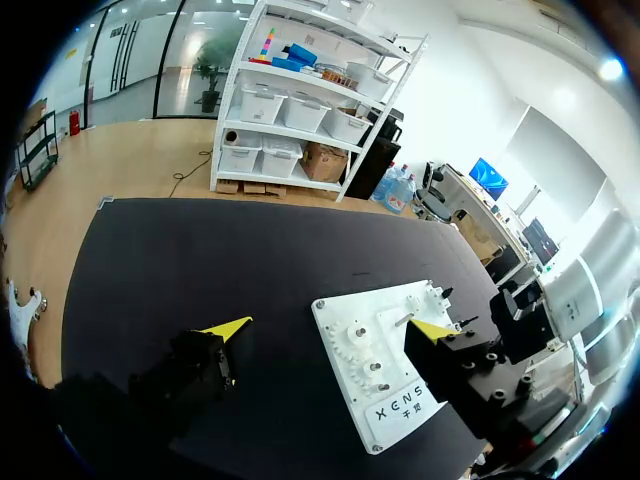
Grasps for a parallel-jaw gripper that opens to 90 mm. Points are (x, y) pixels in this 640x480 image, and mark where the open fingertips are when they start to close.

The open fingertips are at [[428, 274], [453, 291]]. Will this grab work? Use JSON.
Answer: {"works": false, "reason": "misses"}

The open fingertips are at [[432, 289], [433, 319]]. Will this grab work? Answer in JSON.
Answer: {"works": false, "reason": "misses"}

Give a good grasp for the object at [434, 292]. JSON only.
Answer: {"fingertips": [[441, 285], [443, 312]]}

